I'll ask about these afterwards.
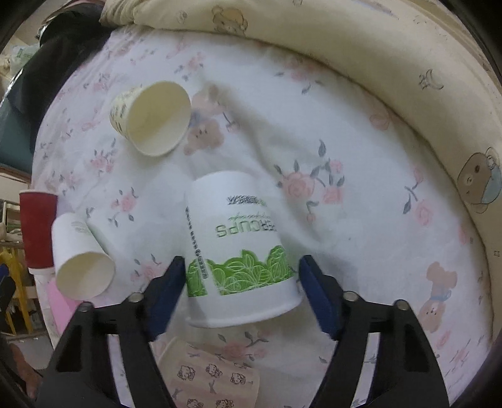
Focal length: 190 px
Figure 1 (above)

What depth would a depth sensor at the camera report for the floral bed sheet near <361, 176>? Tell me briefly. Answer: It's about 11.7 cm away.
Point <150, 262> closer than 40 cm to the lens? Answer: Yes
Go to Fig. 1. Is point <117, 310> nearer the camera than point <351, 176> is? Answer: Yes
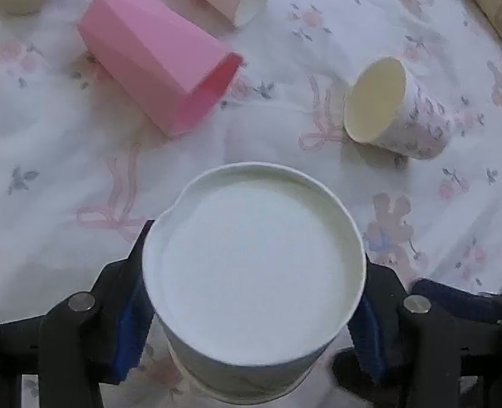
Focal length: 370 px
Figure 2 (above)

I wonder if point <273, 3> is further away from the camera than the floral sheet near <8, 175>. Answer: Yes
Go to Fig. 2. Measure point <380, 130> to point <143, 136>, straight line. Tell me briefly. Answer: Looks like 16.1 cm.
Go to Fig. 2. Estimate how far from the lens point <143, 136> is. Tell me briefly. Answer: 22.8 cm.
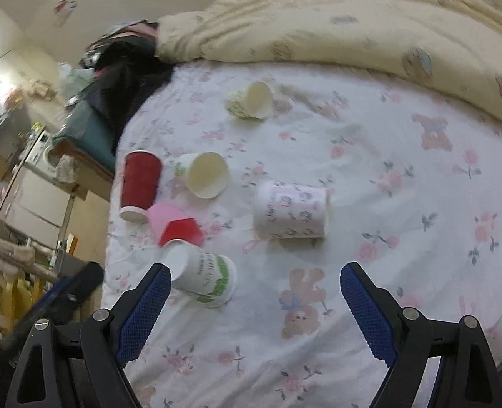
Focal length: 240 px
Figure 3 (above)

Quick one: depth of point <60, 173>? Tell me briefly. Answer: It's 75.5 cm away.
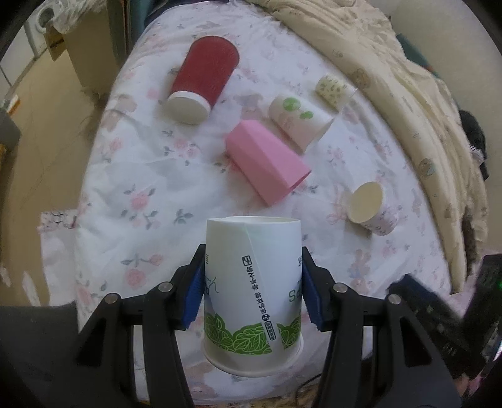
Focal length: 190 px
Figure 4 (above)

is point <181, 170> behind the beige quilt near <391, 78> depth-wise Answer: No
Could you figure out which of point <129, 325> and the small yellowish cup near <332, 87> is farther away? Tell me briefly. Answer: It would be the small yellowish cup near <332, 87>.
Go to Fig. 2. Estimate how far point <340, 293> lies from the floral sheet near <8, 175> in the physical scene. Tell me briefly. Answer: It's about 20.4 cm.
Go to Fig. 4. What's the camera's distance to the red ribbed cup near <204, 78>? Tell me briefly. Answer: 20.3 cm.
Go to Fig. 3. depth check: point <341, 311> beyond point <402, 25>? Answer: No
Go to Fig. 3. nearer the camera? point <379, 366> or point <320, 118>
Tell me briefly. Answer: Pretty sure it's point <379, 366>.
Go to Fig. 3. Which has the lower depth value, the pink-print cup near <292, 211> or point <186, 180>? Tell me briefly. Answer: The pink-print cup near <292, 211> is closer to the camera.
